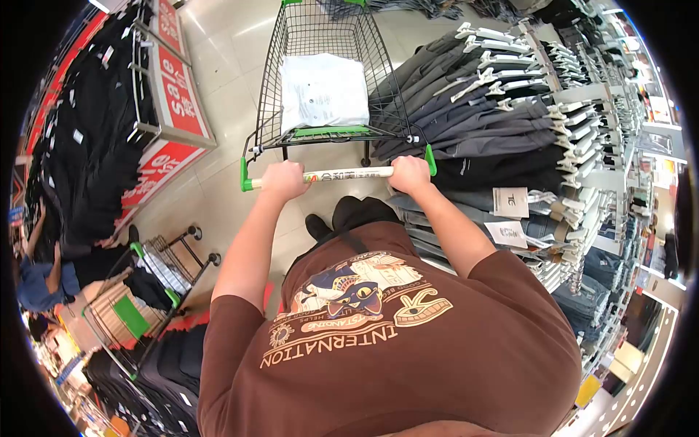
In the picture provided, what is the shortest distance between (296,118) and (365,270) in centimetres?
74.5

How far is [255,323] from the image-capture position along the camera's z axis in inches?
11.78

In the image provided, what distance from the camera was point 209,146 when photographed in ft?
3.47

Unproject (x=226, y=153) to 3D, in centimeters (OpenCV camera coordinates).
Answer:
(-87.1, -47.5, 132.3)

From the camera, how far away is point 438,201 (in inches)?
18.93

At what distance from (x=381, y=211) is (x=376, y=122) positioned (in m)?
0.54

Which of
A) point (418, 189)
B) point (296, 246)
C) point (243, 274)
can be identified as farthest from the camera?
point (296, 246)

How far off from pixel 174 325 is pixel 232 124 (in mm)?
1392

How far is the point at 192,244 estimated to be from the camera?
1.22 metres

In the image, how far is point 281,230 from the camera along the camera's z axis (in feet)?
4.46

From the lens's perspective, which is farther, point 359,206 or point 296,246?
point 296,246

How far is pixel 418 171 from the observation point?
526mm

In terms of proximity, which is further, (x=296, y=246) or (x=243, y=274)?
(x=296, y=246)

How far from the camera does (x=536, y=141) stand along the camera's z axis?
0.33 meters

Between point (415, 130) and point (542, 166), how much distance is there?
1.506 ft

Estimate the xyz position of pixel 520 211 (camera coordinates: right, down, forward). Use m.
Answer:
(0.414, -0.027, 0.435)

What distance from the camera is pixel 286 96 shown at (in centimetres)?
81.8

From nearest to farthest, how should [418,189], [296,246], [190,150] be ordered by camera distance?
[418,189], [190,150], [296,246]

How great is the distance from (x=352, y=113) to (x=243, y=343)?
0.95 metres

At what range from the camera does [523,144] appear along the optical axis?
36.5 centimetres

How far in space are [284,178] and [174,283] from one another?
0.86m

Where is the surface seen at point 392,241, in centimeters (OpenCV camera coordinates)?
(10.8, 5.1, 59.0)

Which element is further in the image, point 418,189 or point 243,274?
point 418,189
